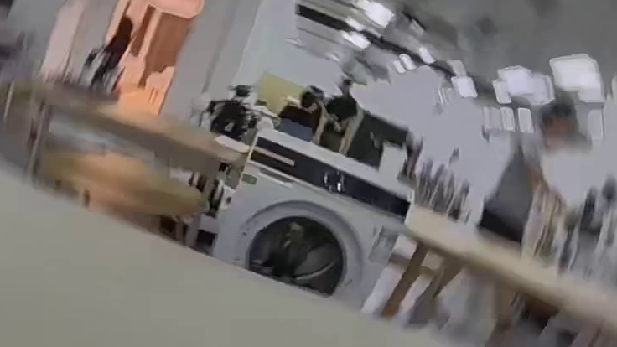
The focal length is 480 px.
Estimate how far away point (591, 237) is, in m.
3.949
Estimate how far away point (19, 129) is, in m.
3.622
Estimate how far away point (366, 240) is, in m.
1.639
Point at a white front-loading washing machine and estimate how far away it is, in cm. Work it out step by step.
Pixel: (314, 219)
Edge pixels: (234, 188), (391, 252)
Apparent size = √((391 - 234)² + (252 - 188)²) = 170 px
Actual size ≈ 58.0 cm
Depth = focal length × actual size / apparent size = 480 × 58.0 / 170 = 163.8 cm
